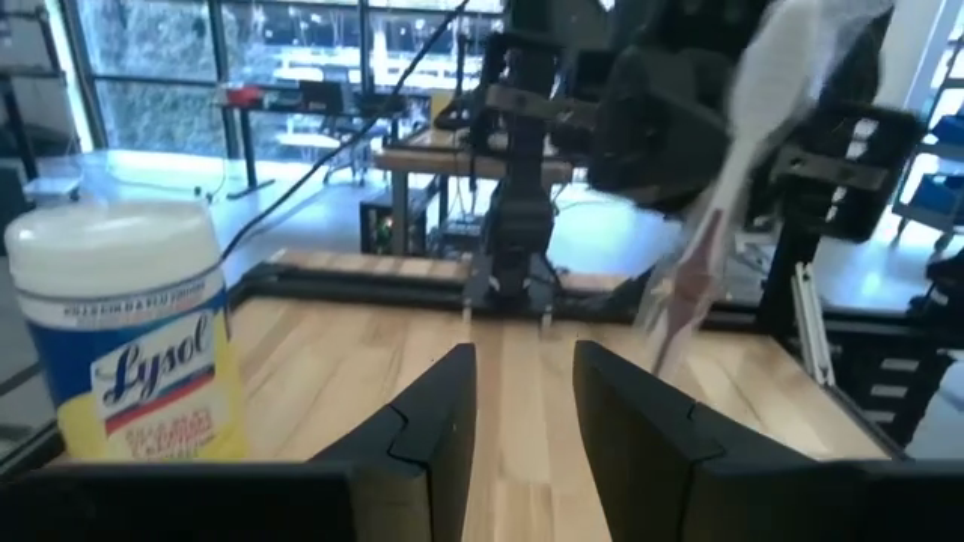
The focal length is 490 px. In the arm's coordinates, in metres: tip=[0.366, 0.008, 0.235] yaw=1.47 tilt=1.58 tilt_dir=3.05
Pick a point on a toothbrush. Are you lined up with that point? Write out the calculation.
Toothbrush: at (788, 60)
Where the gripper would land if lowered vertically: below the picture
Offset right in the picture ≈ 0.060 m
Offset up in the picture ≈ 0.032 m
Picture right, in the arm's axes = (cos(yaw), sin(yaw)) = (cos(1.47), sin(1.47)) = (0.101, 0.995)
Picture up, in the arm's axes = (-sin(yaw), cos(yaw)) = (-0.995, 0.101)
Move = offset right × picture right + offset up × picture up = 0.060 × (0.101, 0.995) + 0.032 × (-0.995, 0.101) = (-0.026, 0.063) m
Target = tip + move = (0.366, 0.008) + (-0.026, 0.063) = (0.340, 0.071) m
Distance to move = √((-0.026)² + 0.063²) = 0.068 m
Lined up (within 0.02 m)? 0.068 ≥ 0.02, so no
